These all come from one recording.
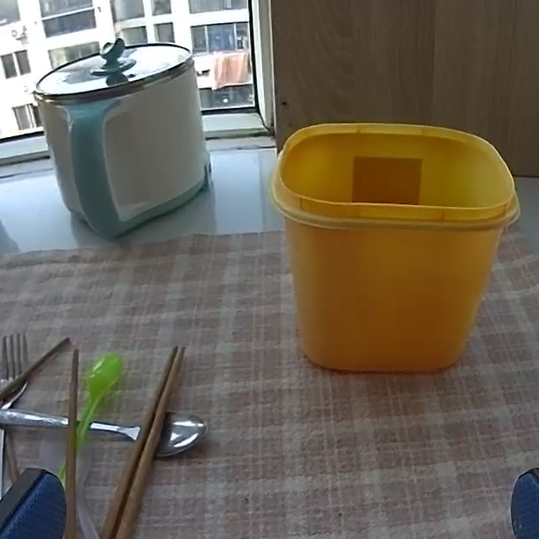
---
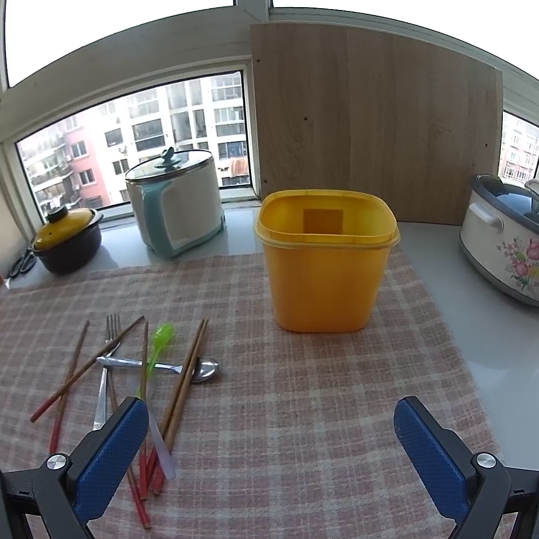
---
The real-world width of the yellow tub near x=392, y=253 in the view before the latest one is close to 122 mm.
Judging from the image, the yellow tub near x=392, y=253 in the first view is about 175 mm long.
